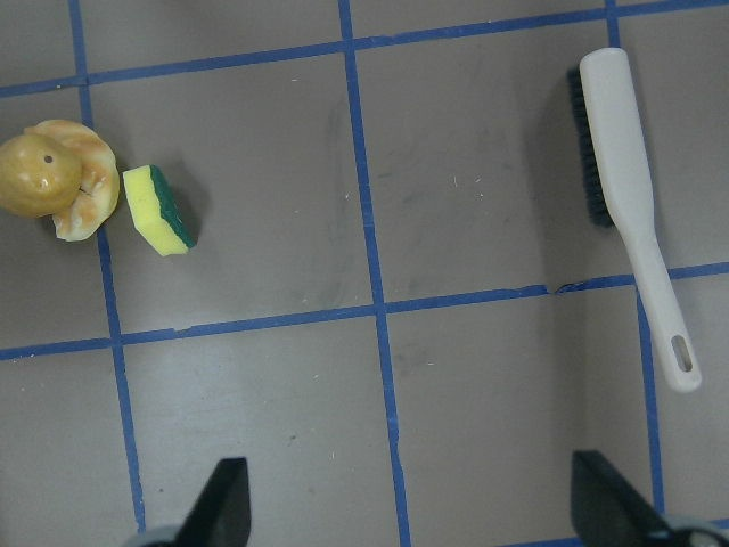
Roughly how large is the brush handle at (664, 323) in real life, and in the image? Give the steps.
Actual span ≈ 12.5 cm
Opposite edges: (635, 236), (687, 391)
Apparent span = √((687 − 635)² + (391 − 236)²) = 163 px
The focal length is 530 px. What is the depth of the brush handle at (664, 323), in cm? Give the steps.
Depth = focal length × actual span / apparent span = 530 × 12.5 / 163 = 40.6 cm
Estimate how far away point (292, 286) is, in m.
0.484
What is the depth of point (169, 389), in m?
0.490
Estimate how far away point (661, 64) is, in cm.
46.9
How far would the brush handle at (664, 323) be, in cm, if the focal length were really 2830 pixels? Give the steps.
Depth = focal length × actual span / apparent span = 2830 × 12.5 / 163 = 217.0 cm
